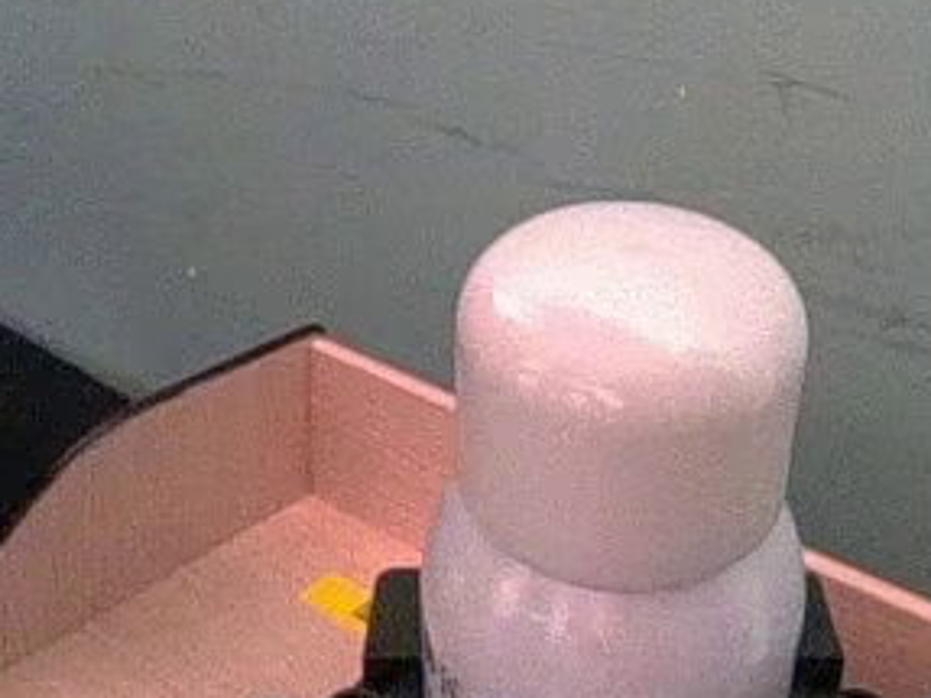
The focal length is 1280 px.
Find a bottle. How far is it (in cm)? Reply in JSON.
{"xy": [614, 569], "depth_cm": 12.0}
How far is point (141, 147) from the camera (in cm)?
56.1
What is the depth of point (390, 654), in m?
0.145
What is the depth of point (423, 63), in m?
0.442
